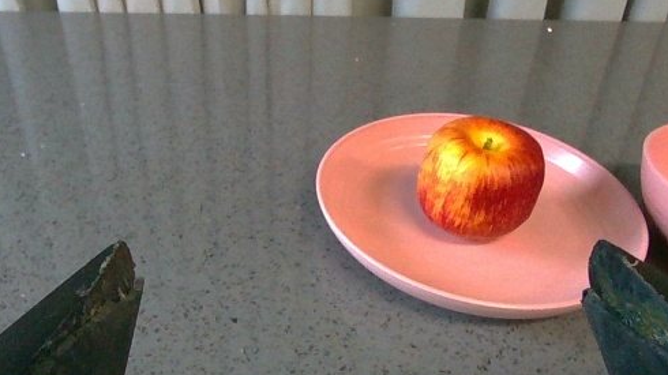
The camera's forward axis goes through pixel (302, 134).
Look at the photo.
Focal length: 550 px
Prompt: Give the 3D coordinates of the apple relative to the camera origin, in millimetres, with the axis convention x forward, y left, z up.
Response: [293, -98, -18]

